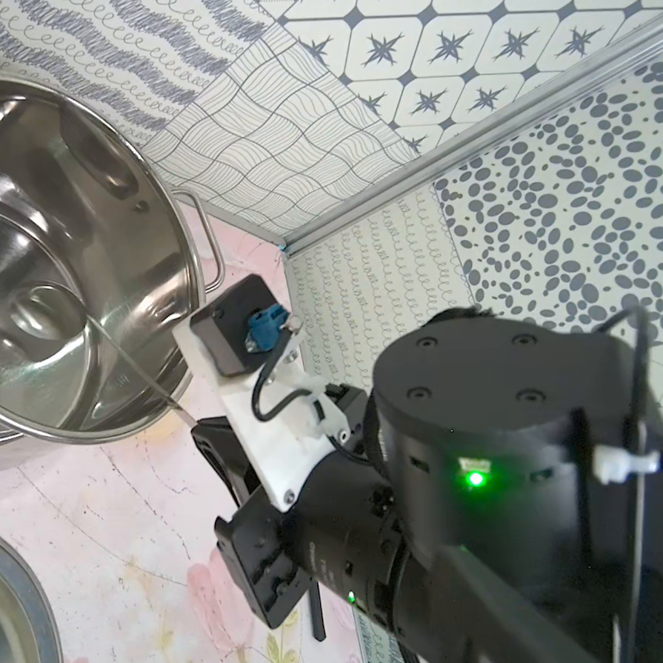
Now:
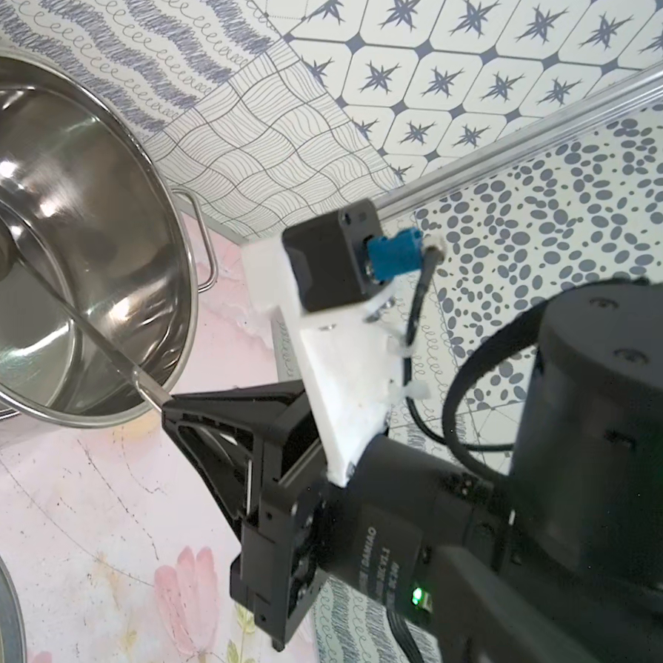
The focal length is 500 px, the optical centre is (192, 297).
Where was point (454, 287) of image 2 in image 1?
[479, 258]
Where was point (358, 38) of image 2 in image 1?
[355, 12]
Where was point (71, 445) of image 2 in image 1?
[94, 453]
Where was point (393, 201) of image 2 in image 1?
[410, 173]
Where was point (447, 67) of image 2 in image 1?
[453, 31]
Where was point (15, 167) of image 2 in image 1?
[15, 182]
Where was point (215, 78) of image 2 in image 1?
[212, 70]
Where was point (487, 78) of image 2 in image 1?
[499, 36]
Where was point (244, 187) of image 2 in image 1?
[254, 176]
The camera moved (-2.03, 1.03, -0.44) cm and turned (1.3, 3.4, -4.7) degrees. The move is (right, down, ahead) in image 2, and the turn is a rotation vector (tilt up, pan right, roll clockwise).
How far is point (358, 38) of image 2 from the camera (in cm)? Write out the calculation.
Same point in image 1: (355, 12)
Lens distortion: small, but non-square pixels can throw off triangulation
Depth by eye ≈ 58.2 cm
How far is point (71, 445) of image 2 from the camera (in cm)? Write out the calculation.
Same point in image 1: (94, 453)
Lens distortion: small, but non-square pixels can throw off triangulation
Depth by eye ≈ 49.6 cm
